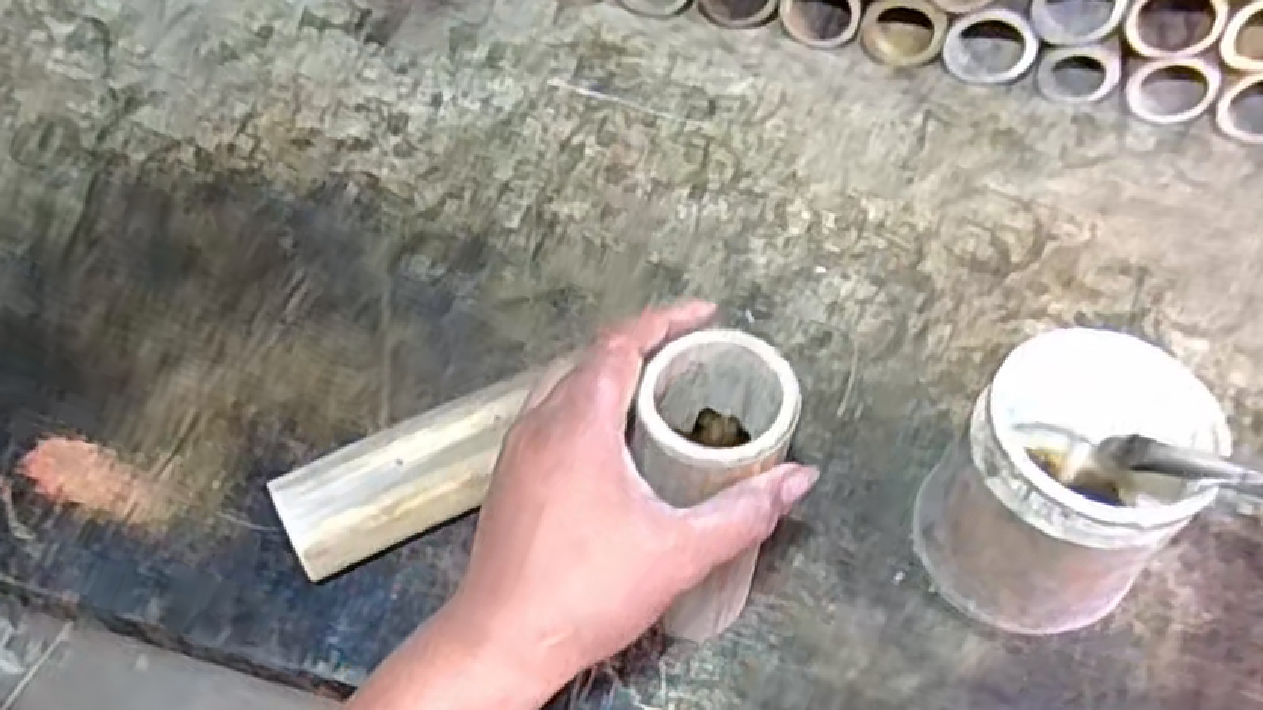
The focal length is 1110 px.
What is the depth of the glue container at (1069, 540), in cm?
51.7
